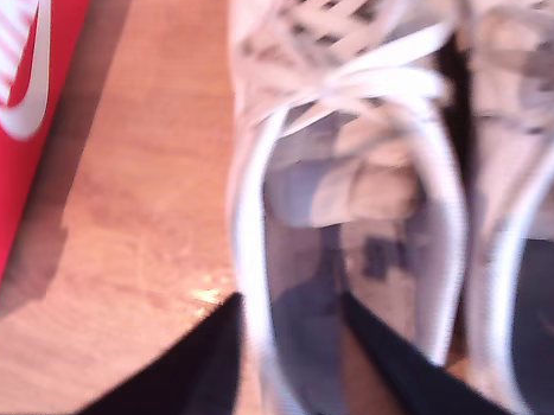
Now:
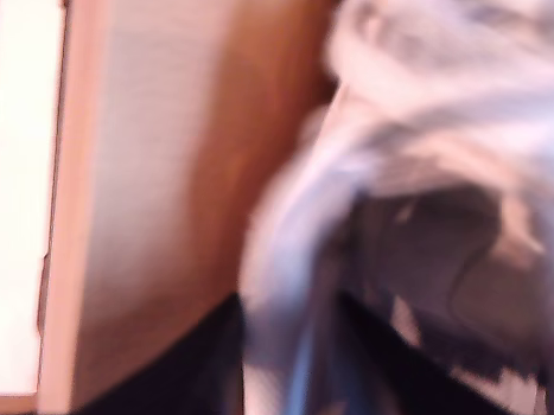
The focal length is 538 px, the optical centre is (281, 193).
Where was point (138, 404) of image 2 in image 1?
on the gripper
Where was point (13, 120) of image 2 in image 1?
out of view
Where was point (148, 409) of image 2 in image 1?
on the gripper
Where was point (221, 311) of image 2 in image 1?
on the gripper
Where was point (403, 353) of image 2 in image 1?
on the gripper
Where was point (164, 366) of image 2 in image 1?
on the gripper
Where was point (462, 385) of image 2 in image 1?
on the gripper
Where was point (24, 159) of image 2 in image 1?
out of view
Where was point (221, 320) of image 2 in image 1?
on the gripper
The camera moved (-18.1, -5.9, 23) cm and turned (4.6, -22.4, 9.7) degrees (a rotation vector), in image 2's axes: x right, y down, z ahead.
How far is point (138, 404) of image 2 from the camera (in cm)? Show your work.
Match in image 1: it moves with the camera, so can't triangulate
Estimated depth ≈ 8.2 cm
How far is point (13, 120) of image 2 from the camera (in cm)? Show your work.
Match in image 1: out of view, so can't triangulate
Estimated depth ≈ 30.1 cm
